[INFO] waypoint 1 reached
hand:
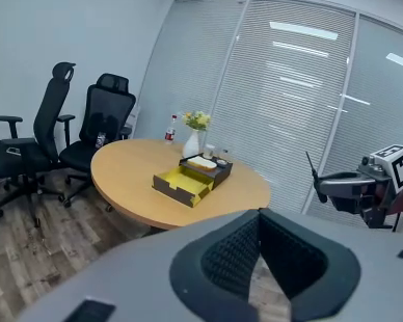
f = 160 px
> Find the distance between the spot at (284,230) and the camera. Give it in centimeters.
7.6 centimeters or so.
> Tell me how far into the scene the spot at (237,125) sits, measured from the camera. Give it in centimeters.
It's roughly 135.8 centimeters from the lens.
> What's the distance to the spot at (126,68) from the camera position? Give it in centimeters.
Looks like 182.1 centimeters.
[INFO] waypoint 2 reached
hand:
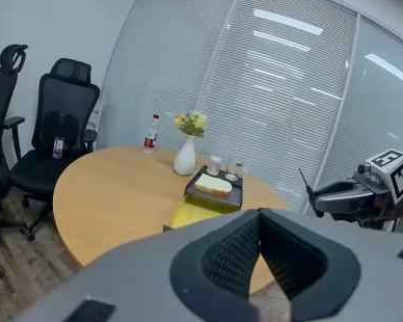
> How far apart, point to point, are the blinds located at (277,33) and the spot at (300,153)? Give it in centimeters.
Roughly 99.8 centimeters.
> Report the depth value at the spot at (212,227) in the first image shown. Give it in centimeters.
It's 8.7 centimeters away.
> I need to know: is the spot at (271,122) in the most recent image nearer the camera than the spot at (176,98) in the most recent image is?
Yes.
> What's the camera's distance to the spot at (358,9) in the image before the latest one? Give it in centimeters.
48.4 centimeters, roughly.
